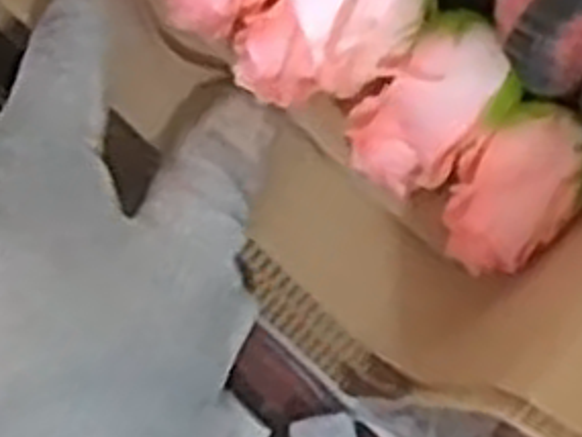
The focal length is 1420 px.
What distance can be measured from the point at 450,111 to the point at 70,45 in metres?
0.090

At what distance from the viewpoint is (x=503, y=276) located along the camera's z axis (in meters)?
0.336

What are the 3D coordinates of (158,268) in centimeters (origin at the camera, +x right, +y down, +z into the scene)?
(-2.9, 1.1, 31.4)

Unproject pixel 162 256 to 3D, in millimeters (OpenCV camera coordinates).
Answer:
(-29, 8, 317)

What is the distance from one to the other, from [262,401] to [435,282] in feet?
0.360

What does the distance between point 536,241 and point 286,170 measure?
0.217 feet

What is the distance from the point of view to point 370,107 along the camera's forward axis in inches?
13.23

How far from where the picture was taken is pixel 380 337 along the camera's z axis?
0.353 metres

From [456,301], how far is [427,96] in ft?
0.162

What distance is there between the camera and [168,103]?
0.364m

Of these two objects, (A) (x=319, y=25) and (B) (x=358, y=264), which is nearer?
(A) (x=319, y=25)

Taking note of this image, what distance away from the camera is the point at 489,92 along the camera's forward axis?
33.2 cm

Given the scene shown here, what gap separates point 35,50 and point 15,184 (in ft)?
0.134

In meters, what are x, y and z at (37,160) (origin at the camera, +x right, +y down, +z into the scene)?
(-0.057, -0.013, 0.315)

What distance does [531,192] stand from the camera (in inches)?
12.98

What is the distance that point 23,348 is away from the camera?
304 millimetres

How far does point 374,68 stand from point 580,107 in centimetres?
4.9

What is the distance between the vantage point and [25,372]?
0.995ft

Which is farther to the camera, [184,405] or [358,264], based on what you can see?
[358,264]

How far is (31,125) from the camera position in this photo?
318 millimetres
